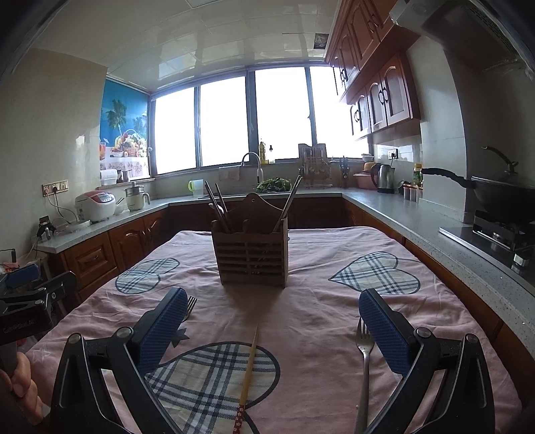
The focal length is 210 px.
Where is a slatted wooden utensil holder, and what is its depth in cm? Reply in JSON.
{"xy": [247, 258], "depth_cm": 40.1}
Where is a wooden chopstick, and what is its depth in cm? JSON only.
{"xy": [246, 382], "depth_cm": 19.2}
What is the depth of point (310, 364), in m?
0.212
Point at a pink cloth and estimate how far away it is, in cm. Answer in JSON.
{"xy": [307, 321], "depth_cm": 29.5}
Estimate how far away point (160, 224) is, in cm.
149.0
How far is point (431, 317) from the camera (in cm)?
23.4
